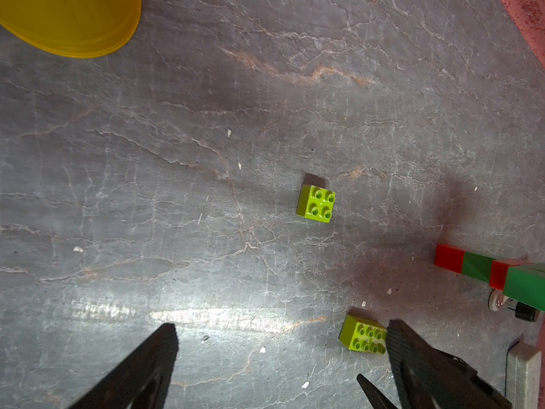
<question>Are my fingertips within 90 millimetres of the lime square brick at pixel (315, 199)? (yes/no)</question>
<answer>No.</answer>
